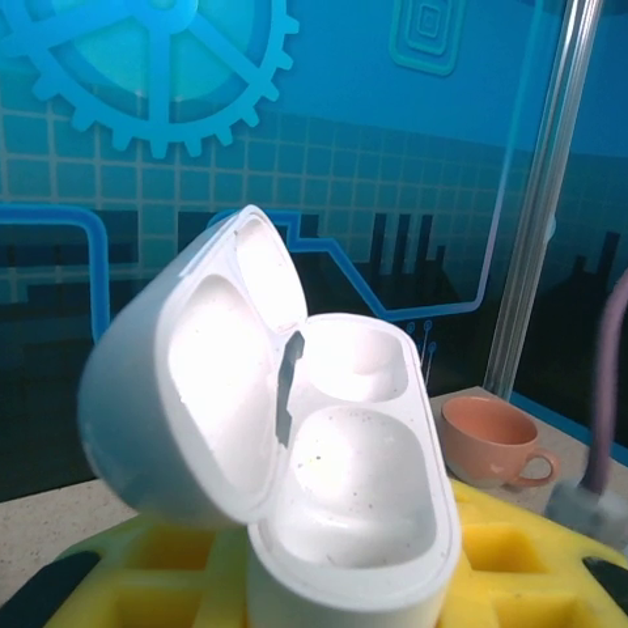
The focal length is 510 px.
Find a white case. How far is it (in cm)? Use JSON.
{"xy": [233, 408], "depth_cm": 5.7}
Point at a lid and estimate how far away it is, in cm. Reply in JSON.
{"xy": [183, 419], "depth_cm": 4.6}
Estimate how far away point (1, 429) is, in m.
0.489
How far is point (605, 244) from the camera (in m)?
0.762
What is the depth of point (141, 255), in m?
0.518
